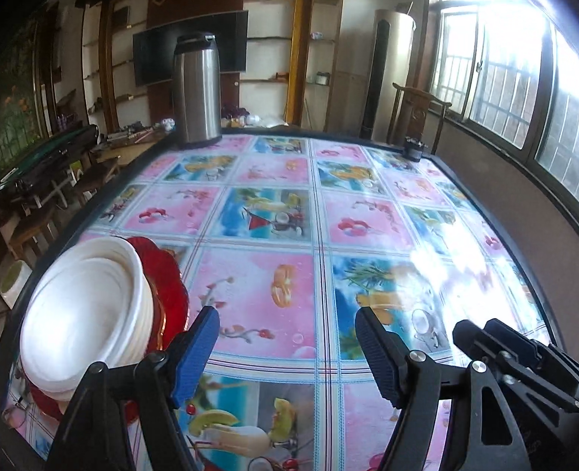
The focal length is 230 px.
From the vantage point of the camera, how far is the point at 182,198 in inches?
13.48

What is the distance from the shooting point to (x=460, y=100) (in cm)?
124.5

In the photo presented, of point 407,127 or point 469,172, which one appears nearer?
point 469,172

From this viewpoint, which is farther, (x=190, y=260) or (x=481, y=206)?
(x=481, y=206)

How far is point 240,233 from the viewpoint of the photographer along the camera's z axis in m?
0.29

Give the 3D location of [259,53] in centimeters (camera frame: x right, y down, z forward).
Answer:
(-27.7, -176.7, 172.1)

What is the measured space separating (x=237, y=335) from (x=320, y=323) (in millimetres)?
76

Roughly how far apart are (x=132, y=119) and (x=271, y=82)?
168.0cm

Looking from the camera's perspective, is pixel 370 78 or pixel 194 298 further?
pixel 370 78

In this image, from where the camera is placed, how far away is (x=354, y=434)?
124 mm

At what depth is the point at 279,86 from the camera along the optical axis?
1971 mm

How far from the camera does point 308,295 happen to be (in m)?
0.23

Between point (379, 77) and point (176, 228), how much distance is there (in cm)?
202.6

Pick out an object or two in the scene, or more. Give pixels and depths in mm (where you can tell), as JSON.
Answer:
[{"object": "wooden chair", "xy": [418, 110], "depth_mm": 1298}, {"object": "white bowls", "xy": [83, 314]}, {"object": "red plate", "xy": [166, 280], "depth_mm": 177}, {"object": "table", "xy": [489, 220]}, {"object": "tall steel thermos", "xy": [197, 90], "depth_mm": 440}]

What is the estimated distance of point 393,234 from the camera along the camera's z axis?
0.31 metres

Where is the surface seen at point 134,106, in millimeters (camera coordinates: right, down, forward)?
(-1785, -1526, 1934)

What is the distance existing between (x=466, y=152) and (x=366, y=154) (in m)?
1.16

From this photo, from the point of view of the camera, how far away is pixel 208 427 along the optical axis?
122mm
